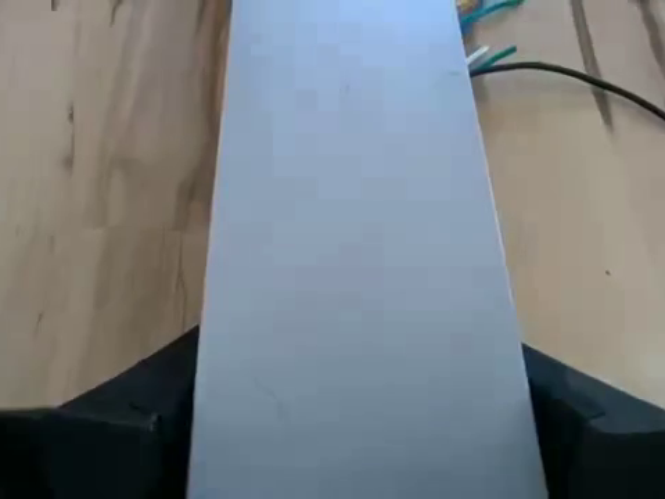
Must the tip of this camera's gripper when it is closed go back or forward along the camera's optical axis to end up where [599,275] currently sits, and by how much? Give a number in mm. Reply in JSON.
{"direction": "forward", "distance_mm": 29}

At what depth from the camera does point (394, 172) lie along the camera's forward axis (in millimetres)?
81

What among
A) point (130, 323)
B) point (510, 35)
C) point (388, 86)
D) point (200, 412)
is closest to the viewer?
point (200, 412)

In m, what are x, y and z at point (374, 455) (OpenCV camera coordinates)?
(0.006, 0.028, 0.062)

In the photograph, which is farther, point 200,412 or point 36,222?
point 36,222

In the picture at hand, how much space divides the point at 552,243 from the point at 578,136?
0.046 meters

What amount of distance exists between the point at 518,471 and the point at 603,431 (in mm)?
13

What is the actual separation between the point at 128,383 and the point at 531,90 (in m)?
0.163

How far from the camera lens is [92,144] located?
0.426ft

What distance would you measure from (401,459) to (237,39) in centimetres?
8.3

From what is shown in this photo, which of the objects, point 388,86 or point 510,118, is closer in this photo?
point 388,86

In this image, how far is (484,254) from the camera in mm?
77

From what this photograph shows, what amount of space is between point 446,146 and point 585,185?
0.299 ft

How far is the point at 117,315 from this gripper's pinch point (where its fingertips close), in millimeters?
57

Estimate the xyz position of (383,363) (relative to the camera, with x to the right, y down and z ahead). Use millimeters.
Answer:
(7, 17, 67)

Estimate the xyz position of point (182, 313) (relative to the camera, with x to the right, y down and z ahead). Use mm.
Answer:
(-39, 17, 114)

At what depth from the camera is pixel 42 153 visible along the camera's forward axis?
0.414 feet

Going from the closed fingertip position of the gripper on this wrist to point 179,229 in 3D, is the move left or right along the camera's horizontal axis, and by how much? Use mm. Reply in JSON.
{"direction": "left", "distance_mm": 45}

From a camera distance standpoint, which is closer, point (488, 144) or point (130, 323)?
point (130, 323)

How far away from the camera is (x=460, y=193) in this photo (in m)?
0.081

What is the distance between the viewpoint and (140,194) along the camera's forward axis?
12.6 cm

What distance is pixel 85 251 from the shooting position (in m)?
0.117

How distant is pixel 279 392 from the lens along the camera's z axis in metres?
0.063

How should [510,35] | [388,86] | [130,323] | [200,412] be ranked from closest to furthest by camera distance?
1. [200,412]
2. [388,86]
3. [130,323]
4. [510,35]

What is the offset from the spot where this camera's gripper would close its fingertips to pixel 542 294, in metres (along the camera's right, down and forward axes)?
(0.058, -0.007, 0.024)

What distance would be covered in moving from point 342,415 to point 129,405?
0.095ft

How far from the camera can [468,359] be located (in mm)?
68
